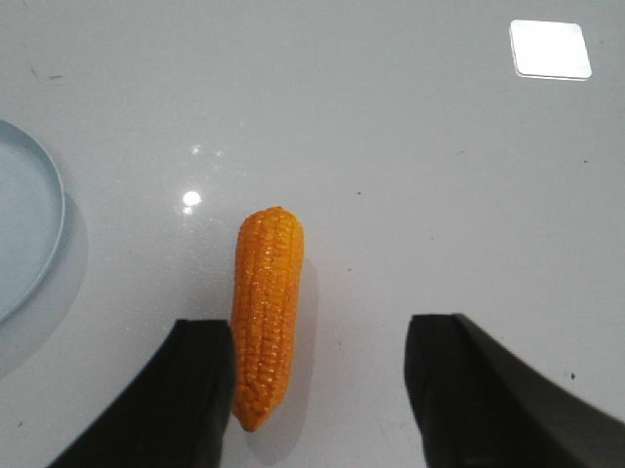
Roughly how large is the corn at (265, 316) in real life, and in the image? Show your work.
Actual span: about 13.3 cm
Opposite edges: (257, 428), (273, 208)
Span in the image = sqrt((273 - 257)^2 + (428 - 208)^2) = 221 px
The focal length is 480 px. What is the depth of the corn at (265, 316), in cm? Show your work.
Distance from the camera = focal length * actual span / span in the image = 480 * 13.3 / 221 = 28.9 cm
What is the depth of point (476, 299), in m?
0.334
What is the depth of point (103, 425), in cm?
7.8
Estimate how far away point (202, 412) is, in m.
0.081
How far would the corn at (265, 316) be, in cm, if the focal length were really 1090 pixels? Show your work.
Distance from the camera = focal length * actual span / span in the image = 1090 * 13.3 / 221 = 65.6 cm
